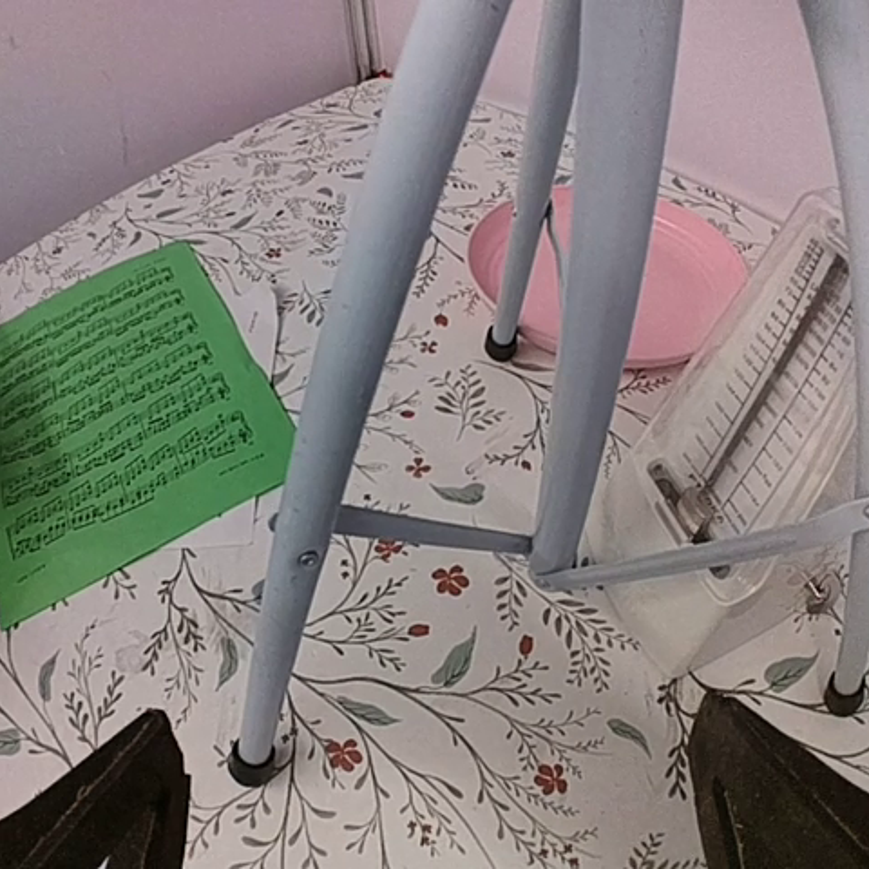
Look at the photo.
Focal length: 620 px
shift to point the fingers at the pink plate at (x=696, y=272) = 0.188 metres to the right, 0.018 metres up
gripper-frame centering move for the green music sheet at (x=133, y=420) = 0.191 metres to the left, 0.062 metres down
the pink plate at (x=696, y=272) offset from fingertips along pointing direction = 0.349 metres
